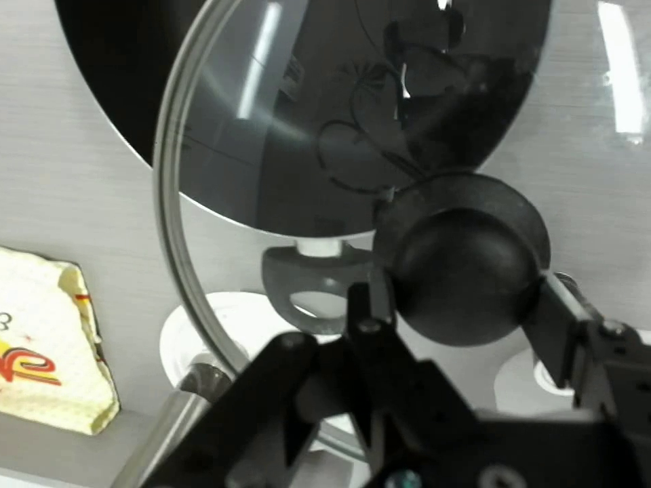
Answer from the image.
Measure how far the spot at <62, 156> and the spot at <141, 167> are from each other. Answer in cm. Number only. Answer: 7.5
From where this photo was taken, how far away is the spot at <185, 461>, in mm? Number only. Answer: 87
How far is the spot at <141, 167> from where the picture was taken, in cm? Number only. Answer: 44.5
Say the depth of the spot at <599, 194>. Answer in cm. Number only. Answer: 34.4
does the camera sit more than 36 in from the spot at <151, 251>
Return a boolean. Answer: false
